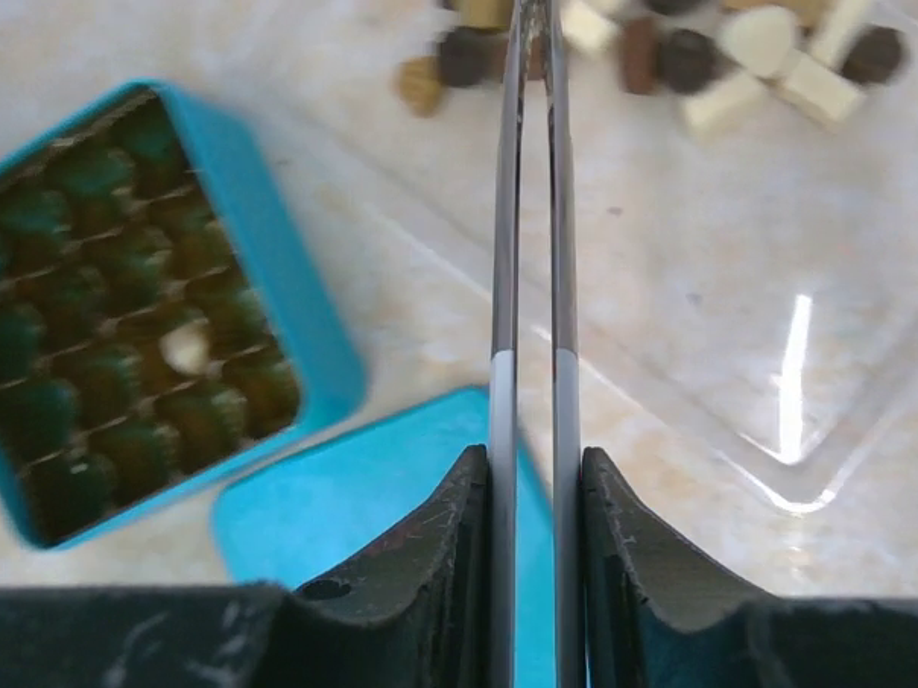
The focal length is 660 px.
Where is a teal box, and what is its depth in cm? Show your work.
Pixel: (129, 327)
Opposite edges: (38, 139), (207, 484)
Size in pixels = √((207 − 38)² + (484 − 139)²) = 384 px
Physical size ≈ 18.6 cm
Distance = focal length × physical size / size in pixels = 660 × 18.6 / 384 = 32.0 cm
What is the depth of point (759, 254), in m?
0.325
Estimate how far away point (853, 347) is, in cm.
32.2
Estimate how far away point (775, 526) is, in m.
0.333
